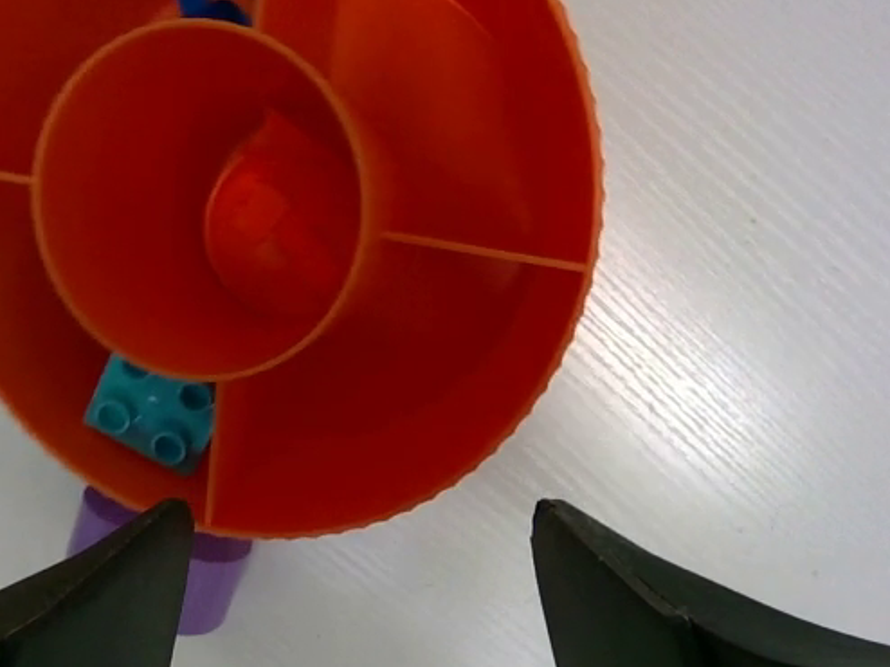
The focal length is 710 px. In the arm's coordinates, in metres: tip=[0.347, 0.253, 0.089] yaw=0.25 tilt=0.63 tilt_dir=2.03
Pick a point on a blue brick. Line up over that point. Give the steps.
Blue brick: pixel (154, 413)
Where the gripper would land: (375, 479)
Gap right in the image ≈ -0.058 m
Gap up in the image ≈ 0.013 m
Image right, in the arm's axes = (cos(yaw), sin(yaw)) = (cos(0.25), sin(0.25)) = (0.969, 0.247)
Image up, in the arm's axes = (-sin(yaw), cos(yaw)) = (-0.247, 0.969)
Move = gap right × image right + gap up × image up = -0.058 × (0.969, 0.247) + 0.013 × (-0.247, 0.969) = (-0.059, -0.002) m
Goal = tip + move = (0.347, 0.253) + (-0.059, -0.002) = (0.288, 0.251) m
Length of the move = √((-0.059)² + (-0.002)²) = 0.059 m
Already lined up (within 0.02 m)? 0.059 ≥ 0.02, so no
